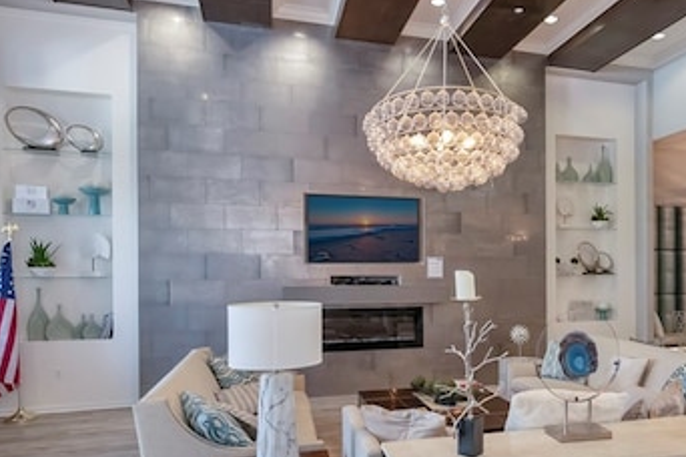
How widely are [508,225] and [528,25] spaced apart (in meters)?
2.29

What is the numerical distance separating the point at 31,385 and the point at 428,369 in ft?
13.7

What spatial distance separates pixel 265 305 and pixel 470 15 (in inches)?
172

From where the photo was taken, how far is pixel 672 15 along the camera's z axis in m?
5.06

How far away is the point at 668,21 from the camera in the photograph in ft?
17.0

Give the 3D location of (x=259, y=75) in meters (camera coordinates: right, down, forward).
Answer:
(-0.86, -1.68, 6.13)

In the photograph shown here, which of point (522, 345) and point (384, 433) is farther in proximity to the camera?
point (522, 345)

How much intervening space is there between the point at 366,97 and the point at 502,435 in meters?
4.67

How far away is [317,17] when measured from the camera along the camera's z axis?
6.15 m

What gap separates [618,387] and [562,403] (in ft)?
6.59

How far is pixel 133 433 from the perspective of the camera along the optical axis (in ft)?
16.3

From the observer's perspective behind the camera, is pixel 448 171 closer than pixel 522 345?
Yes

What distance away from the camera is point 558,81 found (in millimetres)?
6887

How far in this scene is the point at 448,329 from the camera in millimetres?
6144

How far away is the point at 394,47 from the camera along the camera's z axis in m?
6.35

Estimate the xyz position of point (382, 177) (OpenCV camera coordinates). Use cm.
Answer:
(50, -58, 620)

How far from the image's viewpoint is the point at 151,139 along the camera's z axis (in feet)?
19.5

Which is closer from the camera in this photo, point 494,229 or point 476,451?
point 476,451

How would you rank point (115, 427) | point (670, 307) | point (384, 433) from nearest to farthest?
1. point (384, 433)
2. point (115, 427)
3. point (670, 307)

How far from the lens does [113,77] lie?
6.12m

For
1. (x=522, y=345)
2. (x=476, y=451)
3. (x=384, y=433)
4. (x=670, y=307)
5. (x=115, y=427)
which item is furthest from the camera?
(x=670, y=307)

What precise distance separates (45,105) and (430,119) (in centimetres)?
456

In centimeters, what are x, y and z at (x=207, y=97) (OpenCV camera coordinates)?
(-140, -140, 604)
